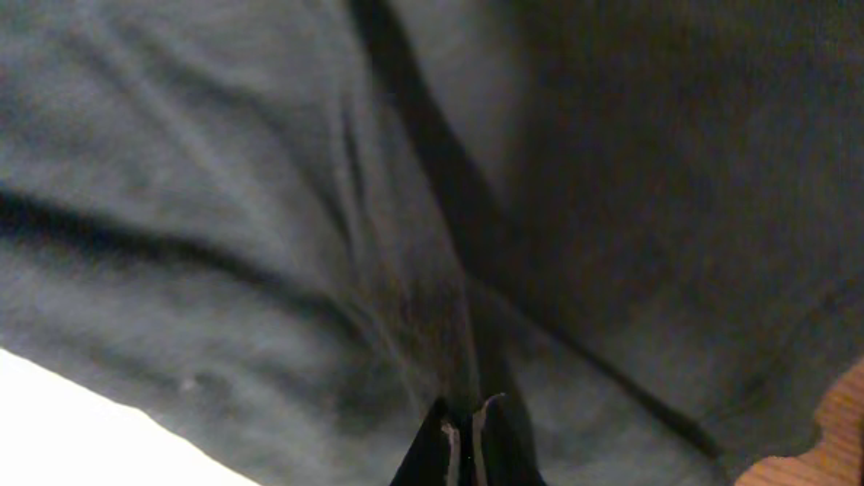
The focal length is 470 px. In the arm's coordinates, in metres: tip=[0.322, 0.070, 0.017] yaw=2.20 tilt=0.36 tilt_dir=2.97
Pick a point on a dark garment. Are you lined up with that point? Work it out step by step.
Dark garment: at (629, 252)
Where the gripper would land: (433, 378)
Gap right in the image ≈ 0.056 m
Gap up in the image ≈ 0.030 m
Image right, in the arm's axes = (cos(yaw), sin(yaw)) = (cos(2.20), sin(2.20)) = (-0.589, 0.808)
Image up, in the arm's axes = (-sin(yaw), cos(yaw)) = (-0.808, -0.589)
Move = gap right × image right + gap up × image up = 0.056 × (-0.589, 0.808) + 0.030 × (-0.808, -0.589) = (-0.057, 0.028) m
Goal = tip + move = (0.322, 0.070) + (-0.057, 0.028) = (0.265, 0.098) m
Distance to move = √((-0.057)² + 0.028²) = 0.064 m
Lined up (within 0.02 m)? 0.064 ≥ 0.02, so no
